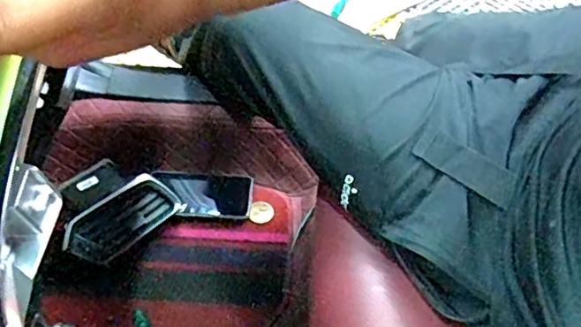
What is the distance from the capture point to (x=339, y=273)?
1.893 feet

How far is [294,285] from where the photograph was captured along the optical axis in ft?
2.677

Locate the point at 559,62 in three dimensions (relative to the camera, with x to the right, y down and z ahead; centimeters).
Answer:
(25.7, -9.7, 54.8)

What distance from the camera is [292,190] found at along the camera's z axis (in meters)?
0.932

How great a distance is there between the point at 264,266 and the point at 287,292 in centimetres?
5.2

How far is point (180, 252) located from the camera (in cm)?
84.4

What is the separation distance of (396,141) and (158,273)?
0.435 m

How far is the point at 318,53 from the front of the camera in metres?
0.588

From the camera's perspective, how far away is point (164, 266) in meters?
0.825

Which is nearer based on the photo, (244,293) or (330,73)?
(330,73)

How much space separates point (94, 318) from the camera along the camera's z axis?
2.509 ft

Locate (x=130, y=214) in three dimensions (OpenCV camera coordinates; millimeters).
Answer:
(-229, 73, 818)

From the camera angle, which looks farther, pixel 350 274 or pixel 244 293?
pixel 244 293

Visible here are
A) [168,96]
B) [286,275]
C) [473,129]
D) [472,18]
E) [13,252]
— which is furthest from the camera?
[168,96]

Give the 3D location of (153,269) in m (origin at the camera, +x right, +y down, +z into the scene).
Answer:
(-0.196, 0.151, 0.819)

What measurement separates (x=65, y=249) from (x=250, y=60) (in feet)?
1.255

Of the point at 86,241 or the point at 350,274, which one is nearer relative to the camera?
the point at 350,274

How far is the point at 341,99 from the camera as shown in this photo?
22.56 inches

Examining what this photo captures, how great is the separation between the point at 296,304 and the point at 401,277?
26.8cm

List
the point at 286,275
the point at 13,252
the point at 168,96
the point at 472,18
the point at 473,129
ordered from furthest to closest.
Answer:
the point at 168,96 > the point at 286,275 > the point at 472,18 > the point at 473,129 > the point at 13,252

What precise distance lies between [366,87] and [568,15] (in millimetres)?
227

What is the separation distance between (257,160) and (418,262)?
17.29 inches

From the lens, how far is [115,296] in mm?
778
